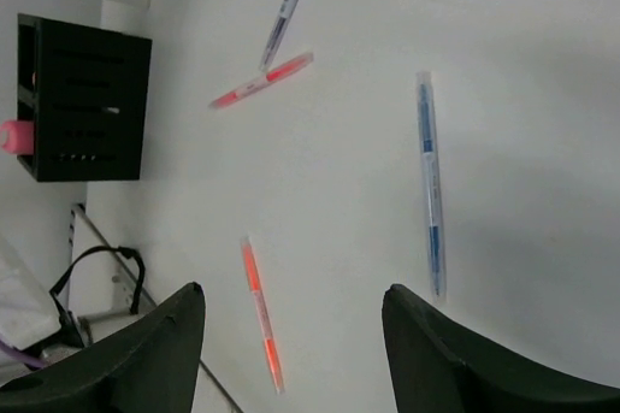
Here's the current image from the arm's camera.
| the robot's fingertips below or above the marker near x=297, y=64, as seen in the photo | below |
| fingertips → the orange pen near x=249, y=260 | 32.3 cm |
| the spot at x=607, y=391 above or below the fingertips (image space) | below |
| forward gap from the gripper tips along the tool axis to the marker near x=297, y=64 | 28.2 cm |
